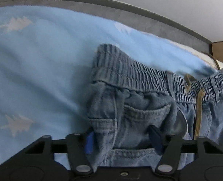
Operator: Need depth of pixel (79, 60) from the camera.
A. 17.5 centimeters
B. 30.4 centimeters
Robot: A
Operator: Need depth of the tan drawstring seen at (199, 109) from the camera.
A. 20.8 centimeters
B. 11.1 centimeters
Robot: A
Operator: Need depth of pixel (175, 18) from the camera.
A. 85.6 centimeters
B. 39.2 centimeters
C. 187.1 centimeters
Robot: A
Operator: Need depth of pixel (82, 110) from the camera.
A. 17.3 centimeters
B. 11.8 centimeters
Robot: A
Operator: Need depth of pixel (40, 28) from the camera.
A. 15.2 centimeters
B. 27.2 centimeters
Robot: A
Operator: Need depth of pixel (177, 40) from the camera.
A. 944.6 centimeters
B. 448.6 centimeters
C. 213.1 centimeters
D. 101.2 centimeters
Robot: D
